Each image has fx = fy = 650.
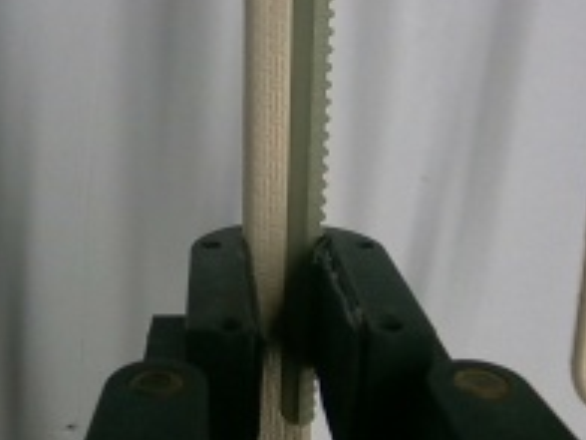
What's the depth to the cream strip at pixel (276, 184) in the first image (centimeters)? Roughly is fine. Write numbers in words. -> Eight centimetres
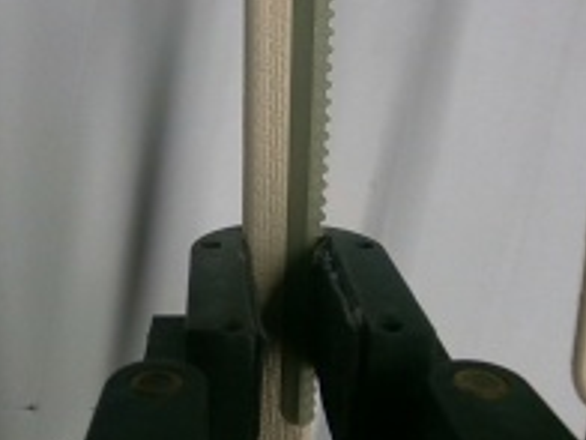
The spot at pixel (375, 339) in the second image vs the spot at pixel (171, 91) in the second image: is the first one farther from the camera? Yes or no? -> No
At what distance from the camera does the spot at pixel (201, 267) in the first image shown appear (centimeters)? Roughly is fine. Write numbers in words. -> Eight centimetres
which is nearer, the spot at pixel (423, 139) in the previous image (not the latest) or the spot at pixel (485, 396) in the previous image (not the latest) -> The spot at pixel (485, 396) in the previous image (not the latest)
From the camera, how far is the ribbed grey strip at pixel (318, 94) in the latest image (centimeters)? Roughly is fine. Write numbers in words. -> Eight centimetres
